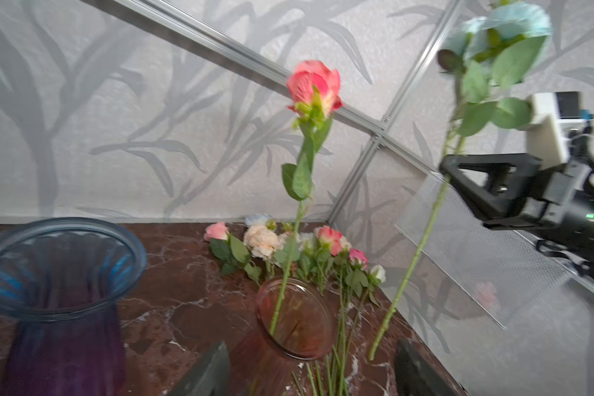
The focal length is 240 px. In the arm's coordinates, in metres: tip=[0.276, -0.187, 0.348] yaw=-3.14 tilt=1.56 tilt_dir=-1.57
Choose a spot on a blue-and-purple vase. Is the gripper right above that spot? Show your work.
Blue-and-purple vase: pixel (60, 300)
Going straight down, the gripper lands: below the picture
Error right in the picture ~ -0.176 m
Error up in the picture ~ 0.108 m
Picture right, in the arm's axes = (cos(yaw), sin(yaw)) = (cos(-3.14), sin(-3.14)) = (-1.000, -0.002)
Picture up, in the arm's axes = (-sin(yaw), cos(yaw)) = (0.002, -1.000)
Move = error right * picture right + error up * picture up = -0.176 * (-1.000, -0.002) + 0.108 * (0.002, -1.000) = (0.176, -0.108) m
Target = tip + move = (0.276, -0.187) + (0.176, -0.108) = (0.452, -0.295) m
Distance to move = sqrt(0.176**2 + (-0.108)**2) = 0.206 m
Lined up (within 0.02 m)? 0.206 >= 0.02, so no
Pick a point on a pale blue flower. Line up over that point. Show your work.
Pale blue flower: pixel (505, 22)
Going straight down, the gripper lands: below the picture
Error right in the picture ~ 0.120 m
Error up in the picture ~ 0.254 m
Picture right, in the arm's axes = (cos(yaw), sin(yaw)) = (cos(-3.14), sin(-3.14)) = (-1.000, -0.002)
Picture up, in the arm's axes = (-sin(yaw), cos(yaw)) = (0.002, -1.000)
Move = error right * picture right + error up * picture up = 0.120 * (-1.000, -0.002) + 0.254 * (0.002, -1.000) = (-0.119, -0.254) m
Target = tip + move = (0.276, -0.187) + (-0.119, -0.254) = (0.157, -0.441) m
Distance to move = sqrt((-0.119)**2 + (-0.254)**2) = 0.280 m
Lined up before moving (within 0.02 m)? 0.280 >= 0.02, so no
